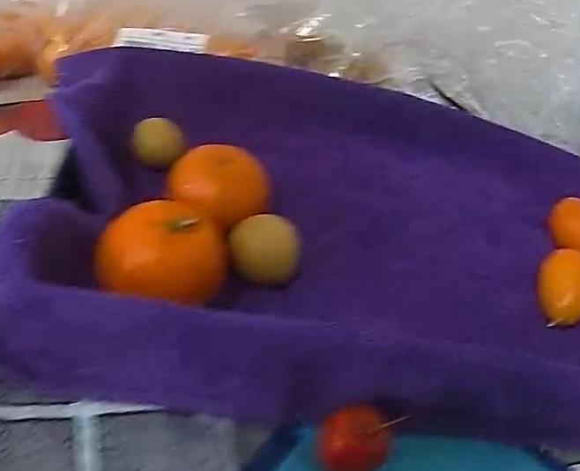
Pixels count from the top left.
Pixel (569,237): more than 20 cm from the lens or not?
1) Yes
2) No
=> 1)
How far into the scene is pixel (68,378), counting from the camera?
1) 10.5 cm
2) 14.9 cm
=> 2)
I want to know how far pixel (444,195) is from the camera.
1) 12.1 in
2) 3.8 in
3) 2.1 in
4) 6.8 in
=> 1)
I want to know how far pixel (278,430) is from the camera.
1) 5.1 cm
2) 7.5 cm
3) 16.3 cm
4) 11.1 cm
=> 3)
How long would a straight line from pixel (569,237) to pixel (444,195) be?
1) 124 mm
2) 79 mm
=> 2)
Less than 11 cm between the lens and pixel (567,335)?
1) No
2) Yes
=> 1)
